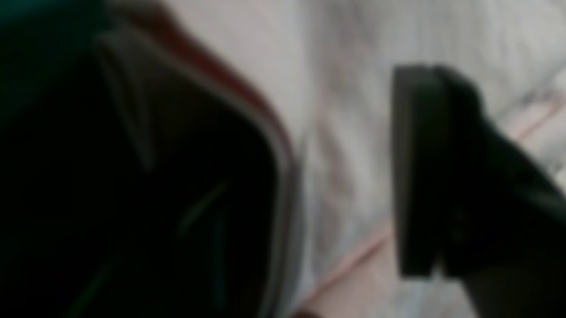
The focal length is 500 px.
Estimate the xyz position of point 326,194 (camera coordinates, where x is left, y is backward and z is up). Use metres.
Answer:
(-0.013, -0.143, -0.010)

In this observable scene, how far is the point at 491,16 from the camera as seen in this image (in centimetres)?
19.6

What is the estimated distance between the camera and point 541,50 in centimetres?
22.6

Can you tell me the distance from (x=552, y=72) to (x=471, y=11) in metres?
0.084

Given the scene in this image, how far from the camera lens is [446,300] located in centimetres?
21.7

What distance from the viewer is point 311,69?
13.5 centimetres

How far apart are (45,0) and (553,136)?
0.253 metres

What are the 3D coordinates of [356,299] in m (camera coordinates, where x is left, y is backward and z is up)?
(-0.025, -0.163, -0.046)

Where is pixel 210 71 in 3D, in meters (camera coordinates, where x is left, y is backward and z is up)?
(0.013, -0.097, 0.017)

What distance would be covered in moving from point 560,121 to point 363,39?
176 mm

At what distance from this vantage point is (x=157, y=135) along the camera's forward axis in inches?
4.14

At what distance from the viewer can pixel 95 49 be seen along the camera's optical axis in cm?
10.6

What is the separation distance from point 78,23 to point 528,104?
218 mm

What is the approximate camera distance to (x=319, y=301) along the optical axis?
155mm

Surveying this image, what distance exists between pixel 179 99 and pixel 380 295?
0.346ft

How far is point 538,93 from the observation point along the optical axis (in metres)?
0.251

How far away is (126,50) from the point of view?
0.103 m
